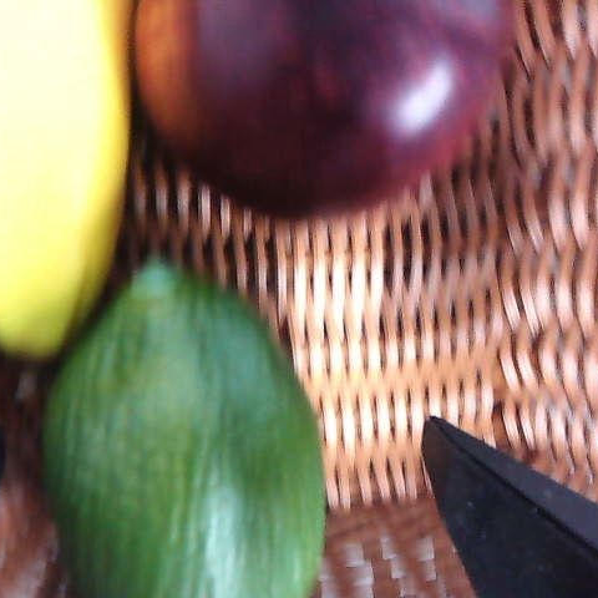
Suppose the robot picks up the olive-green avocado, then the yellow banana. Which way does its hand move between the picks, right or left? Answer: left
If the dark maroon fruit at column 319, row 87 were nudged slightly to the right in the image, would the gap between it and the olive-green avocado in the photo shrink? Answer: no
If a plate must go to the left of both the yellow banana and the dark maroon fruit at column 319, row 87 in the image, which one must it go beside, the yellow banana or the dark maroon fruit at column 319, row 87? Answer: the yellow banana
